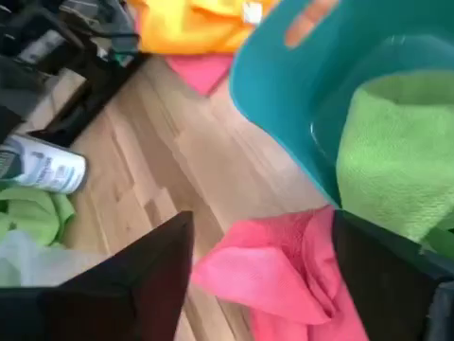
In the wrist camera view, aligning the jaws with the pink towel seen at (x=275, y=265) takes a move of 1.9cm right and 10.3cm down.
The along-axis distance from the fingertips to the pink towel seen at (x=275, y=265) works out to 11.1cm.
